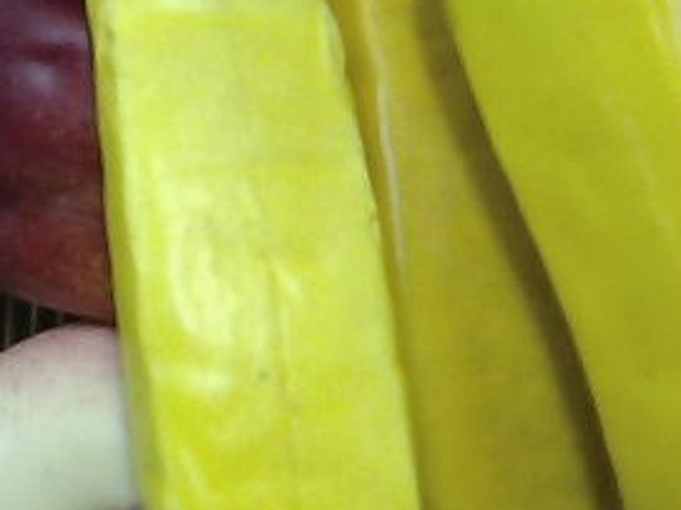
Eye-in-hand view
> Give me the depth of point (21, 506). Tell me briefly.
It's 17.7 cm away.
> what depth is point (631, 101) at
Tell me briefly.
It's roughly 13.8 cm from the lens.
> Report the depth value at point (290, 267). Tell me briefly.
I'd estimate 14.1 cm.
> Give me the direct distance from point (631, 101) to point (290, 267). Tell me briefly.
Somewhere around 4.4 cm.
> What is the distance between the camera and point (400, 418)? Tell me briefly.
14.3 cm or so.
